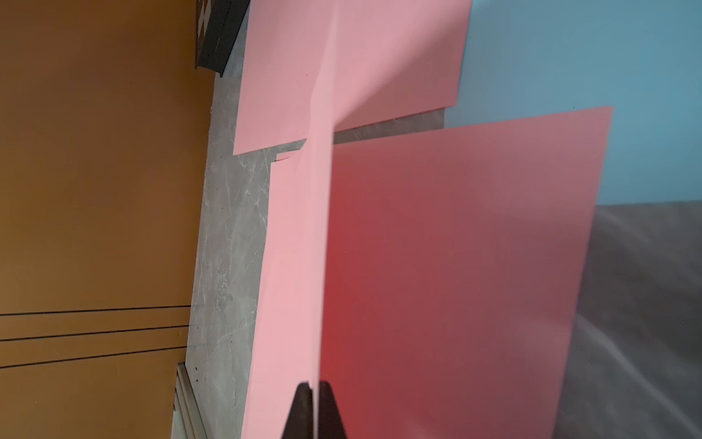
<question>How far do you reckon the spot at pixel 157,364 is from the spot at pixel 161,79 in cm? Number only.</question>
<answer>46.2</answer>
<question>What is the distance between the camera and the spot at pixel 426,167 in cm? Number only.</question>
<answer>13.1</answer>
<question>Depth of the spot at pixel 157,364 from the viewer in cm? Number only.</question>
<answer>49.9</answer>
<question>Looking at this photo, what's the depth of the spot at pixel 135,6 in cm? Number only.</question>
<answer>44.5</answer>
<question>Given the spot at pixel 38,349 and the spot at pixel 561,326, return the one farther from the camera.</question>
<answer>spot at pixel 38,349</answer>
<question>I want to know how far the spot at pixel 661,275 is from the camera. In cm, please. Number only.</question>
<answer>7.8</answer>
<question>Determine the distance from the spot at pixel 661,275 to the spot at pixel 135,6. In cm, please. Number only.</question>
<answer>64.0</answer>
